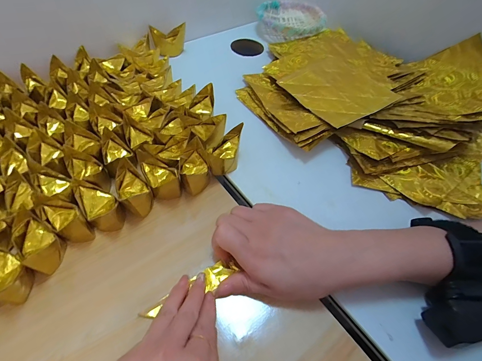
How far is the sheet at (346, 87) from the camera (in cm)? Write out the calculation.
Opposite edges: (277, 79), (399, 97)
True size ≈ 17.9 cm
Apparent size = √((399 − 277)² + (97 − 79)²) = 123 px
Focal length ≈ 280 px
Distance = focal length × true size / apparent size = 280 × 17.9 / 123 = 40.7 cm
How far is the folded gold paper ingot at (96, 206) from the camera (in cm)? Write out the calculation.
Opposite edges: (82, 180), (115, 231)
True size ≈ 6.2 cm
Apparent size = √((115 − 82)² + (231 − 180)²) = 61 px
Distance = focal length × true size / apparent size = 280 × 6.2 / 61 = 28.5 cm
